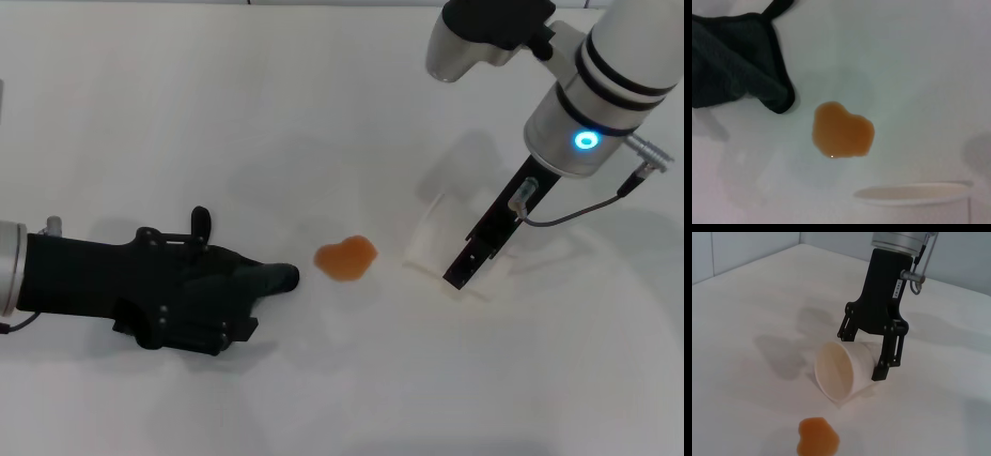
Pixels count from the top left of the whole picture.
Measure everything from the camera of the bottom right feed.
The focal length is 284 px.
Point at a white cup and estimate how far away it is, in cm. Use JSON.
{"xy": [842, 372], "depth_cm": 35.8}
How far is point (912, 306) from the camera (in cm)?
64.4
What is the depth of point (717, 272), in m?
0.588
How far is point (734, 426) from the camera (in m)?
0.298
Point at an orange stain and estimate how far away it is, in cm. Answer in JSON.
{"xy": [816, 437], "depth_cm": 30.5}
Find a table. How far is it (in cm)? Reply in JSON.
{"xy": [748, 386], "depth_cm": 34.9}
